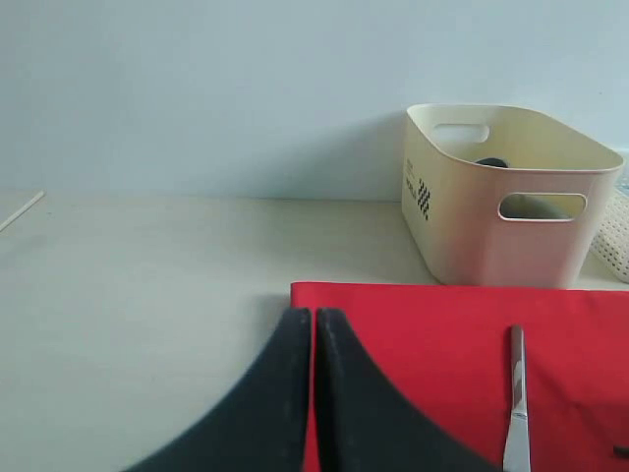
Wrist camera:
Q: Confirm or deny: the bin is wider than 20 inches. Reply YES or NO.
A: NO
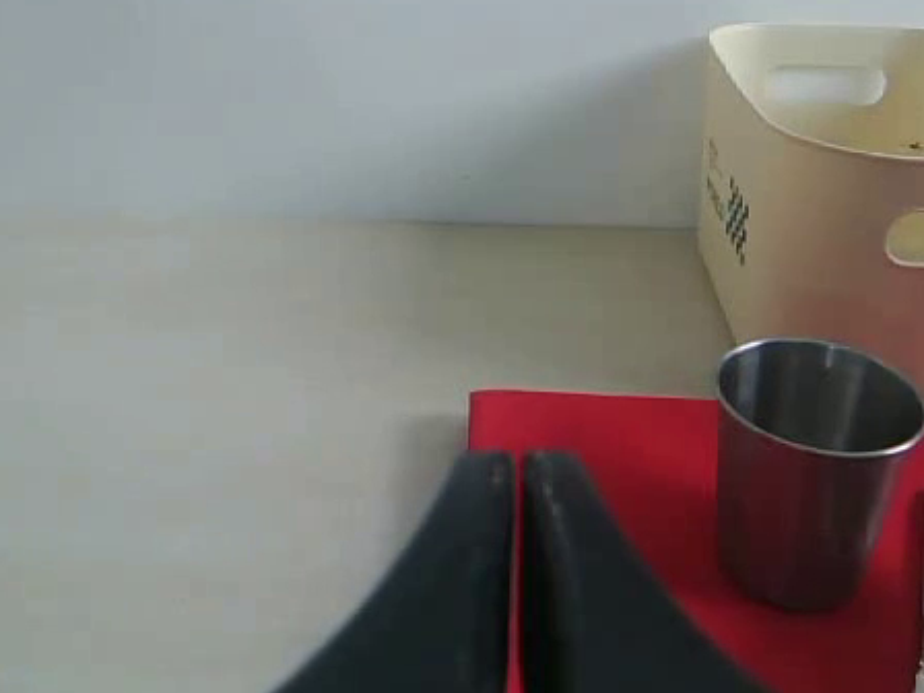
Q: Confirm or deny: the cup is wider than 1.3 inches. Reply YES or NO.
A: YES
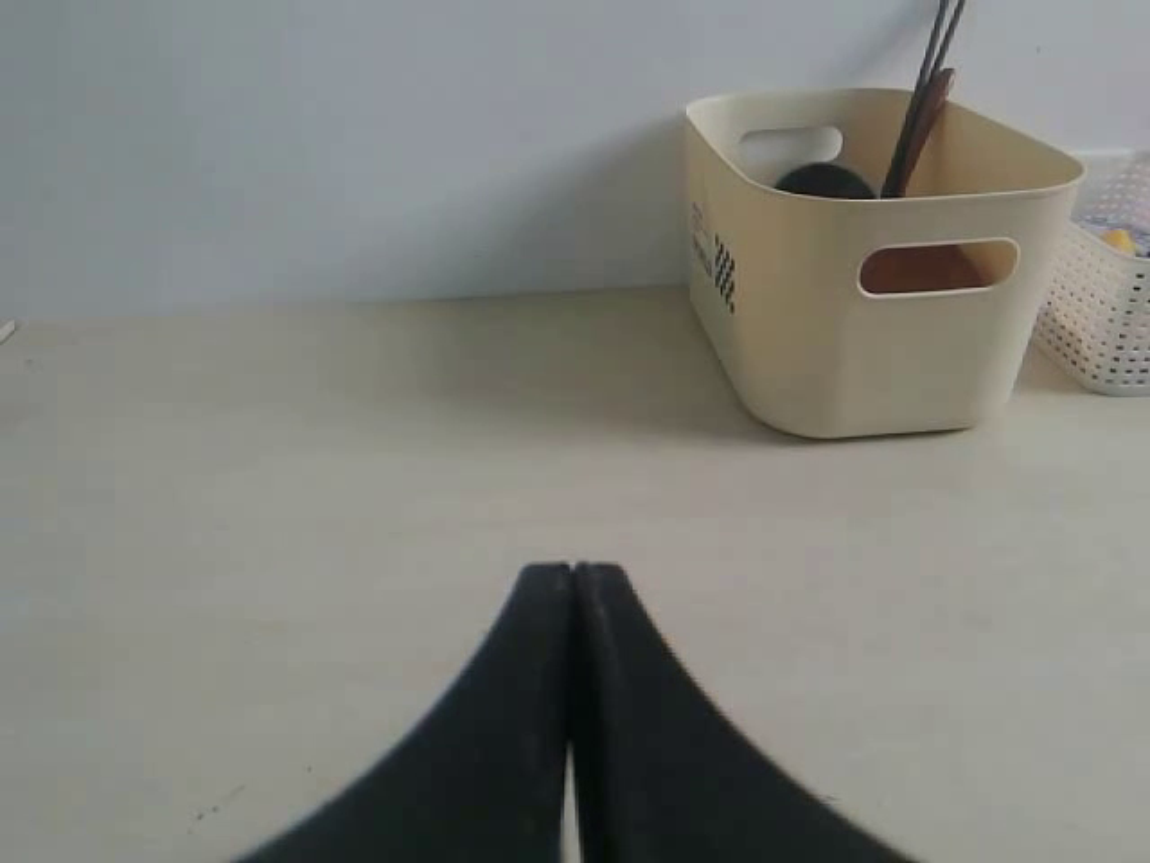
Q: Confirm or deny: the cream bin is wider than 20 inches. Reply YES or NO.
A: NO
